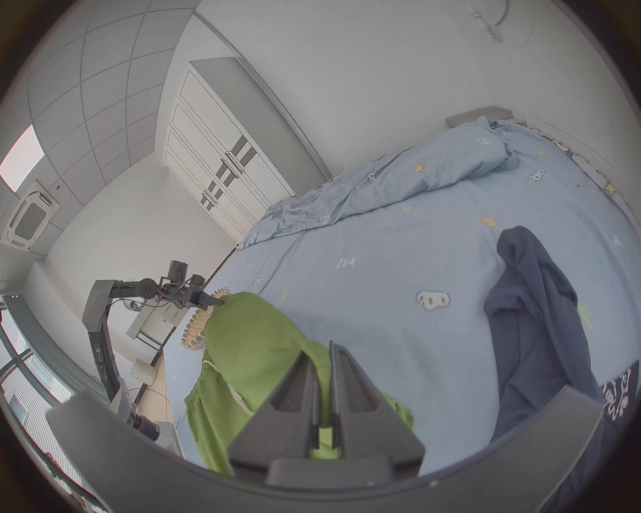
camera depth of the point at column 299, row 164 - 141.9 centimetres.
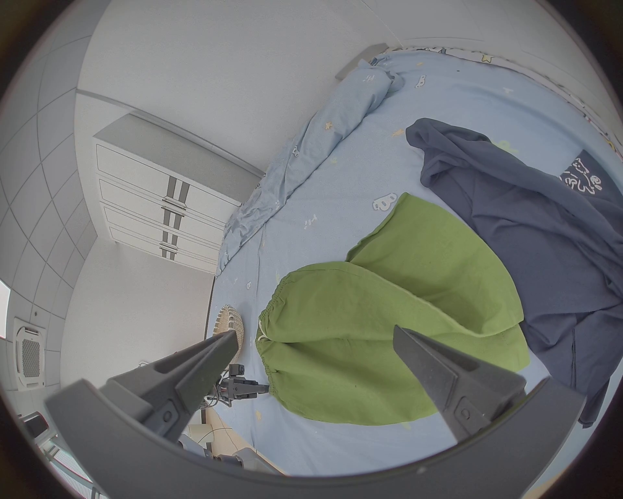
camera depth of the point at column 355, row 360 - 22.6 centimetres.
